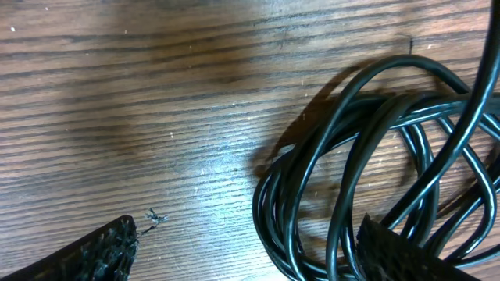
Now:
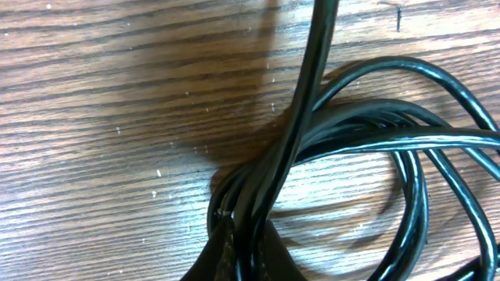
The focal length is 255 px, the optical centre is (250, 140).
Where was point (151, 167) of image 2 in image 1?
[197, 166]
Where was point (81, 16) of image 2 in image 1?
[152, 39]
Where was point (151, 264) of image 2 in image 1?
[187, 251]
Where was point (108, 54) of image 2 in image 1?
[170, 71]
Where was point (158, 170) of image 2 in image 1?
[202, 169]
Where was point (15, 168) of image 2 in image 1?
[79, 166]
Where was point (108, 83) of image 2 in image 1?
[168, 95]
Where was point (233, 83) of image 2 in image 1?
[273, 96]
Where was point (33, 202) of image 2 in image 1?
[91, 196]
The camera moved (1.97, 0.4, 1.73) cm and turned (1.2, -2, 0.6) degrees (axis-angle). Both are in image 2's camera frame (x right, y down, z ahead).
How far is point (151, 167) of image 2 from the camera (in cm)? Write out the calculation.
In image 1: (197, 166)
Lens distortion: small
Without the rotation = (197, 166) rotated by (-1.2, 2, -0.6) degrees = (206, 172)
Parallax in x = 206 - 151 = 55 px
Pixels from centre = 206 - 250 = -44 px
Depth = (focal length · move right - pixels from centre · move ahead) / parallax = (255 · 1.97 - (-44) · 1.73) / 55 = (502.35 - (-76.12)) / 55 = 578.47 / 55 = 10.5 cm
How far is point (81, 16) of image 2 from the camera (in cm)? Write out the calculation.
In image 1: (152, 39)
Lens distortion: small
Without the rotation = (152, 39) rotated by (-1.2, 2, -0.6) degrees = (162, 47)
Parallax in x = 162 - 81 = 81 px
Pixels from centre = 162 - 250 = -88 px
Depth = (focal length · move right - pixels from centre · move ahead) / parallax = (255 · 1.97 - (-88) · 1.73) / 81 = (502.35 - (-152.24)) / 81 = 654.59 / 81 = 8.1 cm
